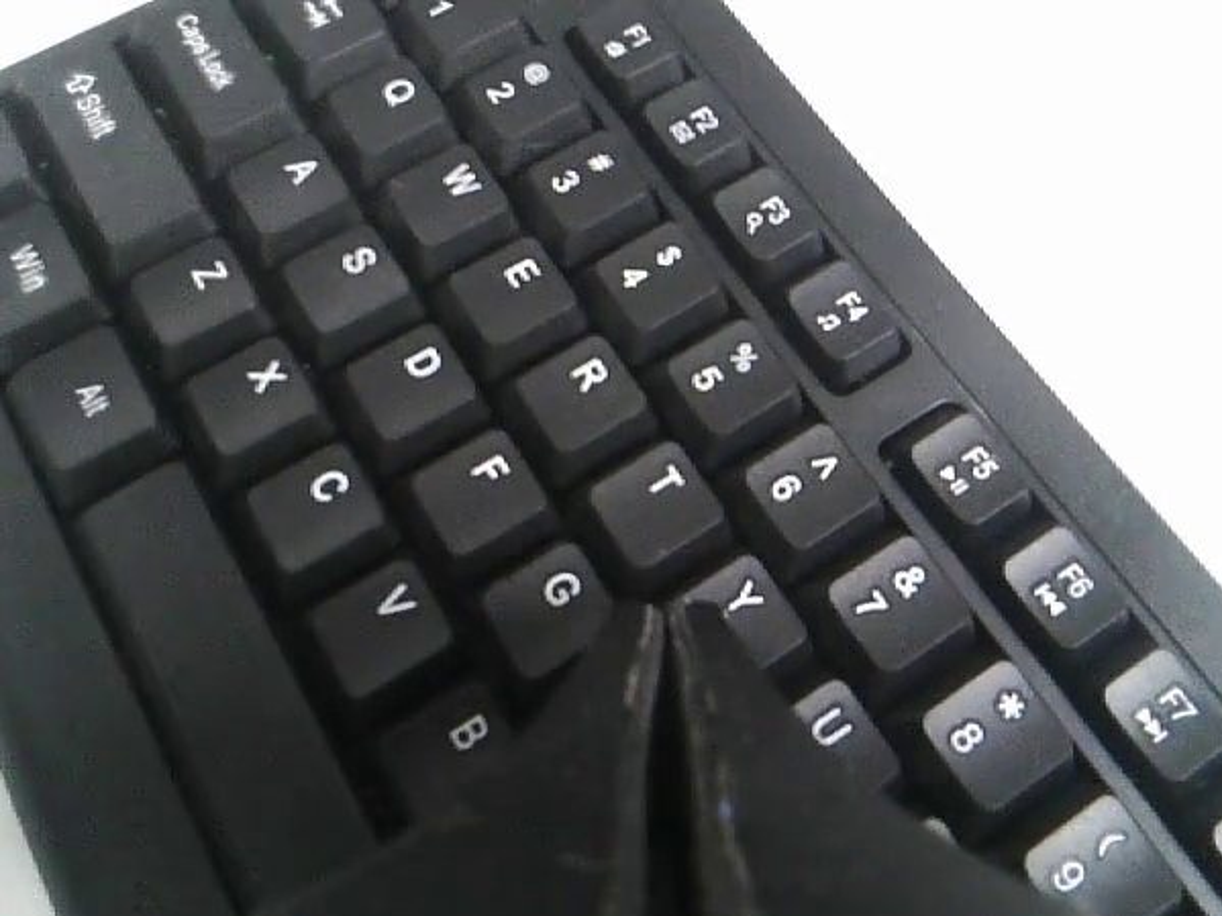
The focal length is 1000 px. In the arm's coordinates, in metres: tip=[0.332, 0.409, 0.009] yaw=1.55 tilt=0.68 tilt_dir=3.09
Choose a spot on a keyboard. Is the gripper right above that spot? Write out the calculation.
Keyboard: at (355, 511)
Spot straight below the gripper: (663, 732)
Error right in the image ≈ -0.040 m
Error up in the image ≈ 0.027 m
Image right, in the arm's axes = (cos(yaw), sin(yaw)) = (cos(1.55), sin(1.55)) = (0.021, 1.000)
Image up, in the arm's axes = (-sin(yaw), cos(yaw)) = (-1.000, 0.021)
Move = error right × image right + error up × image up = -0.040 × (0.021, 1.000) + 0.027 × (-1.000, 0.021) = (-0.028, -0.039) m
Goal = tip + move = (0.332, 0.409) + (-0.028, -0.039) = (0.304, 0.370) m
Length of the move = √((-0.028)² + (-0.039)²) = 0.048 m
Lined up (within 0.02 m)? 0.048 ≥ 0.02, so no
